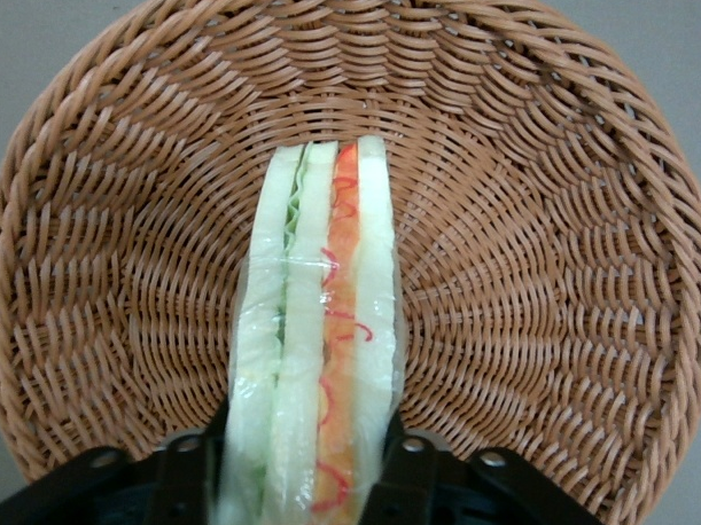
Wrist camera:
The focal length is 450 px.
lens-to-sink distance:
not in view
the spot at 674,329 depth value:
6.9 inches
true distance the spot at 558,500 to the sandwich near 320,362:
2.6 inches
